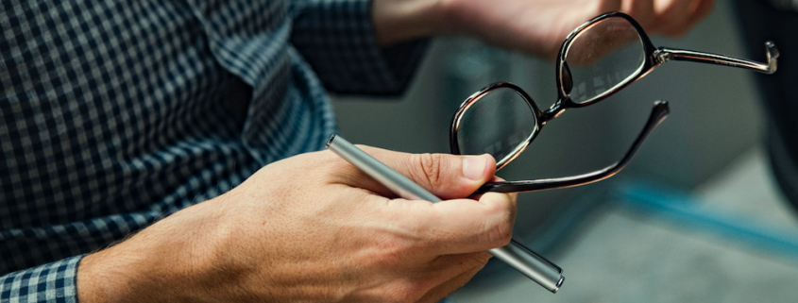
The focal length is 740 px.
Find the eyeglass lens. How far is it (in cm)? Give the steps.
Location: (603, 58)
Edges: (567, 92), (634, 26)
Apparent span = sqrt((634 - 567)**2 + (92 - 26)**2) = 94 px
True span ~ 5.0 cm
Depth = focal length * true span / apparent span = 740 * 5.0 / 94 = 39.4 cm
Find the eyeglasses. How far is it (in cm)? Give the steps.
Location: (577, 86)
Edges: (452, 151), (772, 43)
Apparent span = sqrt((772 - 452)**2 + (151 - 43)**2) = 338 px
True span ~ 17.1 cm
Depth = focal length * true span / apparent span = 740 * 17.1 / 338 = 37.4 cm
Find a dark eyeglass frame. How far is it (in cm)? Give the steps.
Location: (568, 103)
Edges: (455, 154), (772, 43)
Apparent span = sqrt((772 - 455)**2 + (154 - 43)**2) = 336 px
True span ~ 16.8 cm
Depth = focal length * true span / apparent span = 740 * 16.8 / 336 = 37.0 cm
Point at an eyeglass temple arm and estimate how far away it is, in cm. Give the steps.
Location: (589, 176)
Edges: (476, 192), (669, 110)
Apparent span = sqrt((669 - 476)**2 + (192 - 110)**2) = 210 px
True span ~ 8.8 cm
Depth = focal length * true span / apparent span = 740 * 8.8 / 210 = 31.0 cm
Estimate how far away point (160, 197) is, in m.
0.42
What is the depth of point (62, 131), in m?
0.37
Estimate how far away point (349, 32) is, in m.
0.54
